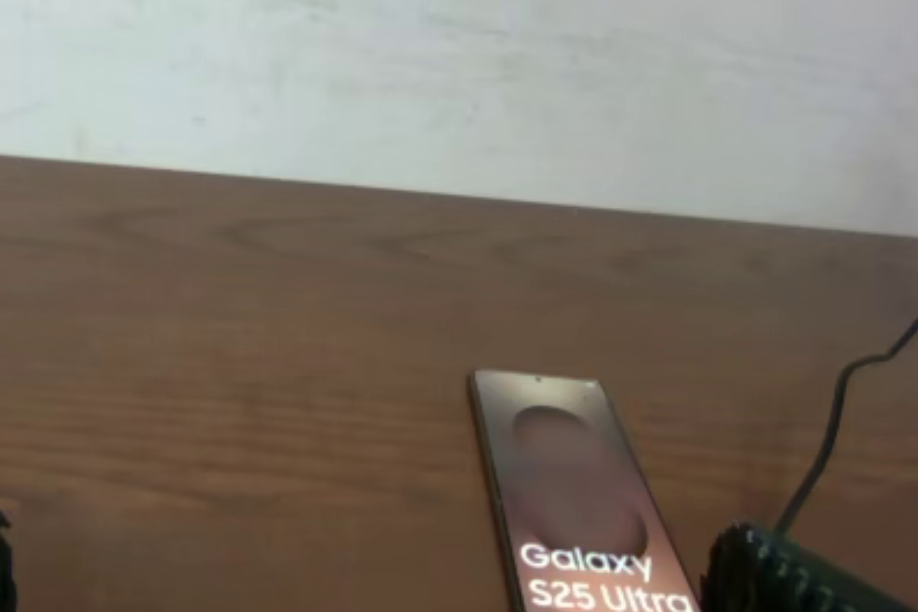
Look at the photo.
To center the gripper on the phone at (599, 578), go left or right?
right
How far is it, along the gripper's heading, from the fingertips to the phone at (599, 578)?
15.2 centimetres
